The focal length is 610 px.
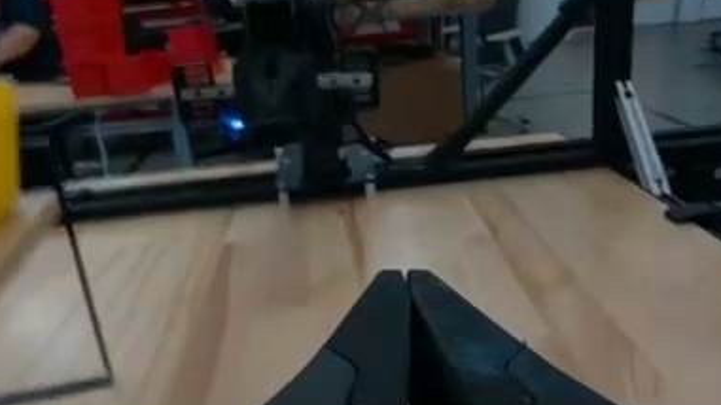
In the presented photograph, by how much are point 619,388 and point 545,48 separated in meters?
0.47

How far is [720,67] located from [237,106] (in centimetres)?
505.6

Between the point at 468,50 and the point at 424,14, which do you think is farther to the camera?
the point at 468,50

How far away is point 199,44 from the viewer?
8.248ft

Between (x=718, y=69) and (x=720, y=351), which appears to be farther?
(x=718, y=69)

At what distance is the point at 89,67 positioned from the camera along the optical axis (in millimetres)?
2453

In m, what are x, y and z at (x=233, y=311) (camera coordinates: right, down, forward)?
(-0.108, 0.093, 0.521)

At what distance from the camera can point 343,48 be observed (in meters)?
0.57

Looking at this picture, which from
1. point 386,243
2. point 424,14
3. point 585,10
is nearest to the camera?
point 386,243

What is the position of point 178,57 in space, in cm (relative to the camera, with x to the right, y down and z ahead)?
(-75.2, -59.8, 252.0)

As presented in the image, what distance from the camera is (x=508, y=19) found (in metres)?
4.22

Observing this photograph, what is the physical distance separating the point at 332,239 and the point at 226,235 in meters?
0.12

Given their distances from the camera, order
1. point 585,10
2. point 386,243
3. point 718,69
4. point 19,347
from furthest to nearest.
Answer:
point 718,69 > point 585,10 > point 386,243 > point 19,347

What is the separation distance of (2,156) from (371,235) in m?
0.38

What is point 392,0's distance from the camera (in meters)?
2.51

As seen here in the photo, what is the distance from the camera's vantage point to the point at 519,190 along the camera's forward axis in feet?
2.44

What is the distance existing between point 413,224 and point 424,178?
0.14 metres

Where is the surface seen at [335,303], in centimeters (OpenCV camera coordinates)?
(-2.1, 8.5, 51.8)

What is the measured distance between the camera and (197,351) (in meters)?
0.47

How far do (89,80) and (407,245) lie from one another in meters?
2.25

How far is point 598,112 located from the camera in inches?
31.49

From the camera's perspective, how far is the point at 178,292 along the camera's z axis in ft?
1.84
